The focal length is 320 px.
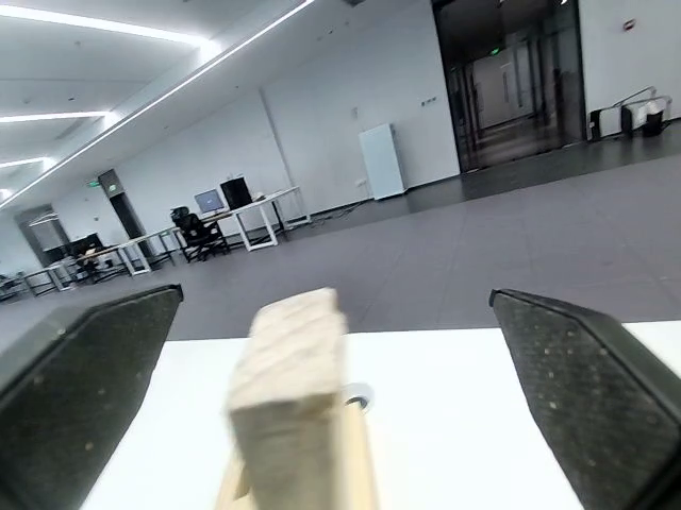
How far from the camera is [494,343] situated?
380mm

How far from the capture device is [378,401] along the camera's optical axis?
35.6cm

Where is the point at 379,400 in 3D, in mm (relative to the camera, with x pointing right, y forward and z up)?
(44, 357, -140)

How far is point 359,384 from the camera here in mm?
391

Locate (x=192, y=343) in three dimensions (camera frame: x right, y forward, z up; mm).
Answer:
(-307, 674, -147)

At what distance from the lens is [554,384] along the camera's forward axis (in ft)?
0.231

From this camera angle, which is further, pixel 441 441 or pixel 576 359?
pixel 441 441

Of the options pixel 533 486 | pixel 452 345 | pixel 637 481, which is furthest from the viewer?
pixel 452 345

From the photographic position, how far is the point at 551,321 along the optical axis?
0.234 ft

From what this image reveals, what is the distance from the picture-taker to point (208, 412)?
17.26 inches

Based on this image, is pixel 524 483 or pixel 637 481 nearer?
pixel 637 481

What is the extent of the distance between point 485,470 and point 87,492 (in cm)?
27.7

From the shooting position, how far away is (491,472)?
0.251 meters

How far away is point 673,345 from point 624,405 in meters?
0.365

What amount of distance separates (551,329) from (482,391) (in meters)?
0.291

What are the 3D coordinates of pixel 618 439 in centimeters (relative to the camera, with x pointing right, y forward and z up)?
(4.7, 5.4, -2.8)

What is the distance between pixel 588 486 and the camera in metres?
0.061

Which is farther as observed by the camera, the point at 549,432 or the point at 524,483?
the point at 524,483

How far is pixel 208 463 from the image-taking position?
0.354 m

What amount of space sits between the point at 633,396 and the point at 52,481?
9.4 centimetres

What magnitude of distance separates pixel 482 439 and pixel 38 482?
1.004 ft

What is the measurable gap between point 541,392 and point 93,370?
0.096 m

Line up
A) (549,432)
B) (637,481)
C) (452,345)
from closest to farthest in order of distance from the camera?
1. (637,481)
2. (549,432)
3. (452,345)
